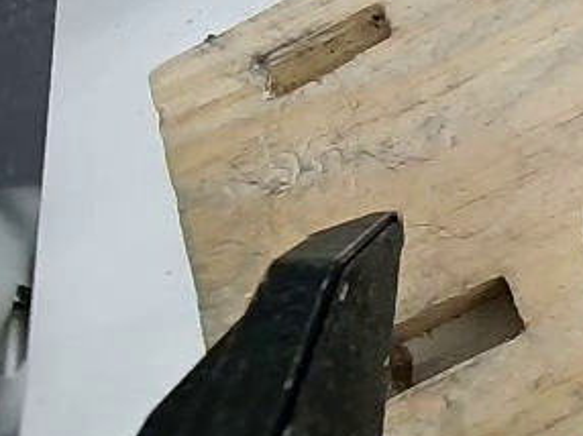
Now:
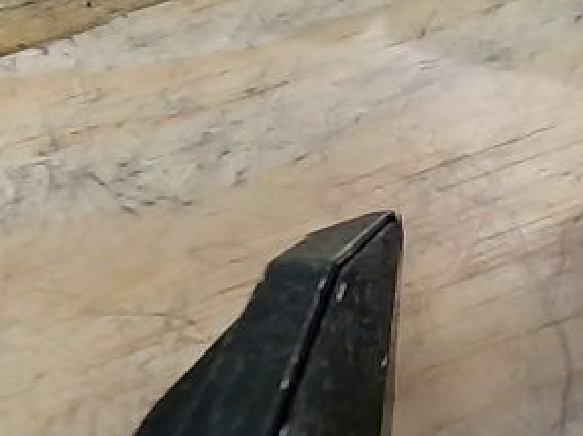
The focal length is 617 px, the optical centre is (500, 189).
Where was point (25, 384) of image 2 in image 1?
hidden
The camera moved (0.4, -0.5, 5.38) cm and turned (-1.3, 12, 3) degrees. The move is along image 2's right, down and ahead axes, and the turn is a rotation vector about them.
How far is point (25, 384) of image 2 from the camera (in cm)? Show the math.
Same point in image 1: hidden, so can't triangulate
Estimated depth: about 9.5 cm
